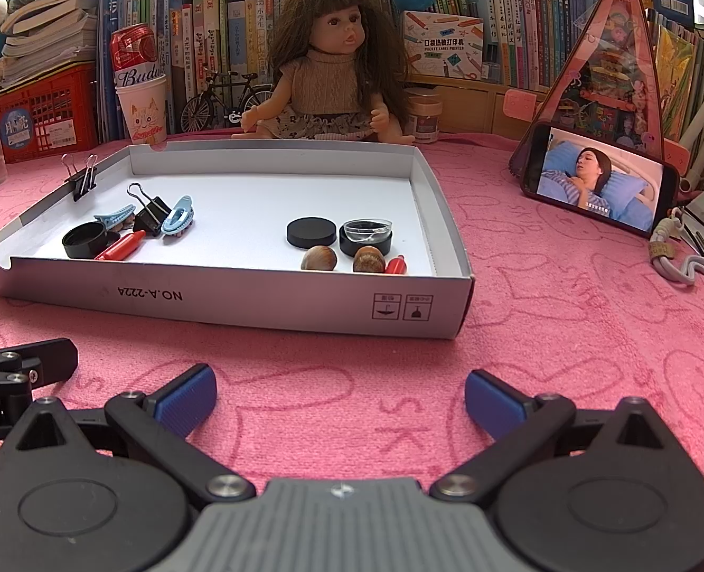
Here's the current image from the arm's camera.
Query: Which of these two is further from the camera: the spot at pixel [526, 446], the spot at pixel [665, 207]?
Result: the spot at pixel [665, 207]
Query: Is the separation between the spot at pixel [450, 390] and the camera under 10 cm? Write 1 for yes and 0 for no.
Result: 0
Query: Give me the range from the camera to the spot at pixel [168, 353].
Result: 17.0 cm
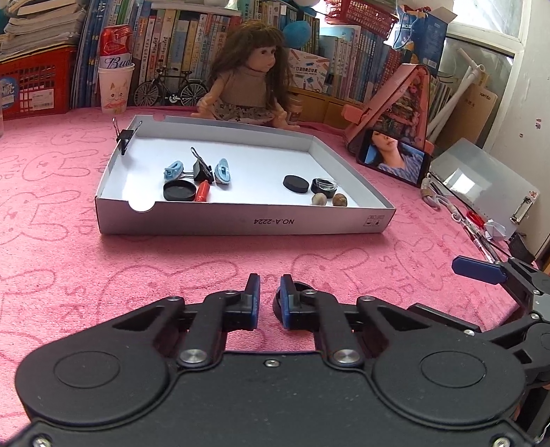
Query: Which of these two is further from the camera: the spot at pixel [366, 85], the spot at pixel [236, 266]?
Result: the spot at pixel [366, 85]
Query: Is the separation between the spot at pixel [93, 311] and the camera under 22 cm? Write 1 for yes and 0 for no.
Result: 1
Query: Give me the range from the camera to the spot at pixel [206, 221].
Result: 20.5 cm
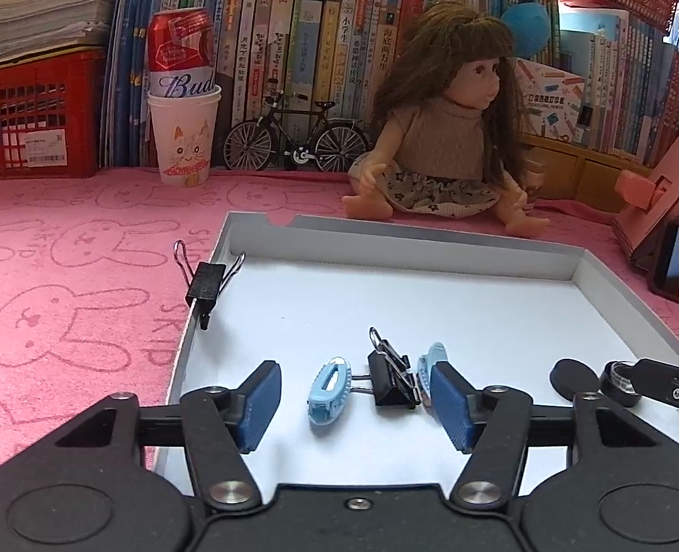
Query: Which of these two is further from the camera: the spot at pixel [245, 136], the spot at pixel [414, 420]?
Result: the spot at pixel [245, 136]
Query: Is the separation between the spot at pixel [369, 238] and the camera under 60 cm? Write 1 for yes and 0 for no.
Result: 1
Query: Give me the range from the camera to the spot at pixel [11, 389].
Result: 16.4 cm
